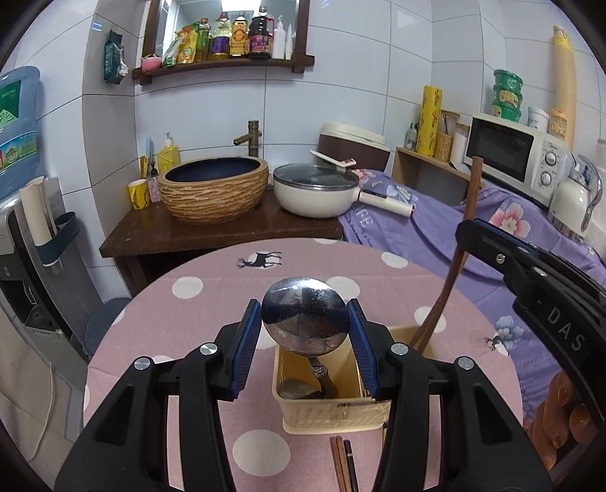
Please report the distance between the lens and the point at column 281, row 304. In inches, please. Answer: 4.5 in.
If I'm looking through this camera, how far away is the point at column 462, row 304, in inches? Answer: 16.6 in.
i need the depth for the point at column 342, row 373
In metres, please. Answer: 0.214 m.
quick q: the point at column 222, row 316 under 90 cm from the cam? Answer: Yes.
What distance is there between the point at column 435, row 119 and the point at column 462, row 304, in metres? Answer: 0.889 m.
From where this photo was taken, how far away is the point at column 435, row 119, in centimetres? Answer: 85.7 cm.
